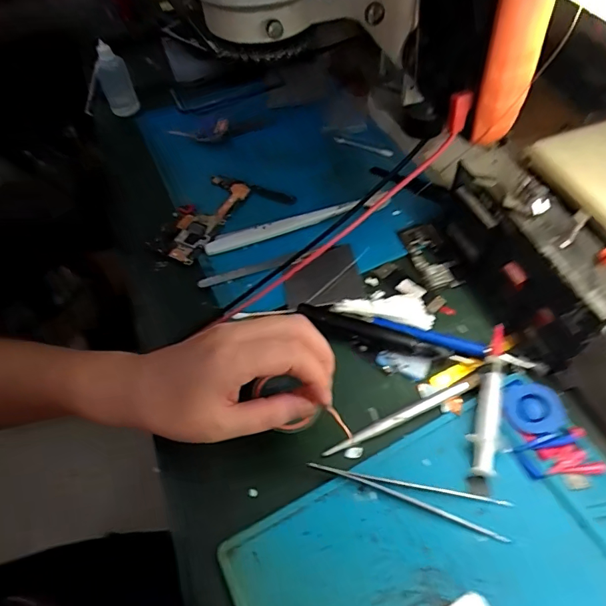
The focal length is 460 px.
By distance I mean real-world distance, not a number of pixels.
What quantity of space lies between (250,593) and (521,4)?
0.35 metres

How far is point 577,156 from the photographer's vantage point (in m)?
0.33

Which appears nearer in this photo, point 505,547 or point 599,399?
point 505,547

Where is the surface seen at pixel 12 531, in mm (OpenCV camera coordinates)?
(-677, 534, 1076)

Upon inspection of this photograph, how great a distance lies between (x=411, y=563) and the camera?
28.0 centimetres

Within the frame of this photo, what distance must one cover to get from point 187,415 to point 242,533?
0.08 m

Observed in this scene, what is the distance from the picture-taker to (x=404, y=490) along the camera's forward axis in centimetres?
30.3

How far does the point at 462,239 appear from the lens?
0.39m

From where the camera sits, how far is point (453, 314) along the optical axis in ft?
1.27

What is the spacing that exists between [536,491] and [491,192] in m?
0.21

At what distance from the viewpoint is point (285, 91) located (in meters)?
0.61

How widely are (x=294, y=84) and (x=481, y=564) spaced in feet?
1.87

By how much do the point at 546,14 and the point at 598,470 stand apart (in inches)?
10.71

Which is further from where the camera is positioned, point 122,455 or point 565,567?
point 122,455

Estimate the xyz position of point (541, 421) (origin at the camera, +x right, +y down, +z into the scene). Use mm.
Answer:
(162, 80, 313)

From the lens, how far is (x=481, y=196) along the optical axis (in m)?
0.36

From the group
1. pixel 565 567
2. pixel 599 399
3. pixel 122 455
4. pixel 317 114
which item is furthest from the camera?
pixel 122 455

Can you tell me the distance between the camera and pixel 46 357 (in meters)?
0.34

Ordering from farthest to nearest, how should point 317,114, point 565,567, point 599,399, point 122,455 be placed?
point 122,455, point 317,114, point 599,399, point 565,567

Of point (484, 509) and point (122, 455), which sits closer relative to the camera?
point (484, 509)

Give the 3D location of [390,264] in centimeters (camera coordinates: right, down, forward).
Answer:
(8.0, -3.5, 41.9)

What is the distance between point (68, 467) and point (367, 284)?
1028mm

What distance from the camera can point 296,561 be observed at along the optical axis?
284 millimetres
